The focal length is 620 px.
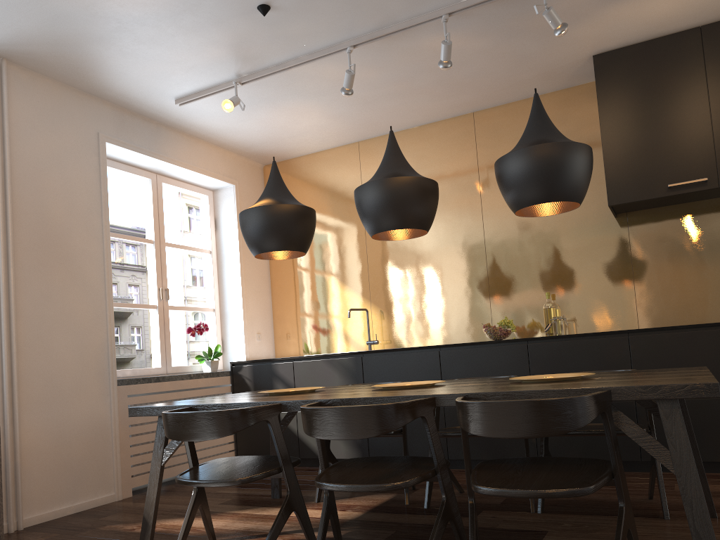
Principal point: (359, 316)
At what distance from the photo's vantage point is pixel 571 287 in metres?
4.74

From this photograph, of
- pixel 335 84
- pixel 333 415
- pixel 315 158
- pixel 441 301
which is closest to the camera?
pixel 333 415

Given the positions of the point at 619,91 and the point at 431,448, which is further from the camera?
the point at 619,91

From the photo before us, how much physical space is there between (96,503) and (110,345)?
1.04m

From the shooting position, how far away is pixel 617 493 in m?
2.02

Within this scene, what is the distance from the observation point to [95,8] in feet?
10.9

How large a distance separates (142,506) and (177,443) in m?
1.27

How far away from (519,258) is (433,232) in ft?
2.51

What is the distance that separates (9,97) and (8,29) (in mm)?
461

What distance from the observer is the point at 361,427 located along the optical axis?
83.8 inches

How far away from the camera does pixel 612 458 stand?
2.00m

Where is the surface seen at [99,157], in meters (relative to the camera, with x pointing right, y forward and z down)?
(-1.82, 4.34, -1.11)

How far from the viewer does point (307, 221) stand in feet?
10.6

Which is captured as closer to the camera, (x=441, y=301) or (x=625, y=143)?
(x=625, y=143)

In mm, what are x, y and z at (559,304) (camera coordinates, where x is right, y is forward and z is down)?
(1530, 4772, -97)

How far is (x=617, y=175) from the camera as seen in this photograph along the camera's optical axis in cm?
416

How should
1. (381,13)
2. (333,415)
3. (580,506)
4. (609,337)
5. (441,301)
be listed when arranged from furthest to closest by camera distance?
(441,301), (609,337), (381,13), (580,506), (333,415)

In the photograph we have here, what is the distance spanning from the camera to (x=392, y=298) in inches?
214

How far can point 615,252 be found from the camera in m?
4.60

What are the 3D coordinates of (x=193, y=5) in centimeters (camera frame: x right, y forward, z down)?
(-89, 334, -168)

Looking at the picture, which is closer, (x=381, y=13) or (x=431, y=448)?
(x=431, y=448)

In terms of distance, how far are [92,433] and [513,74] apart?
383cm

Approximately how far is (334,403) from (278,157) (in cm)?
392
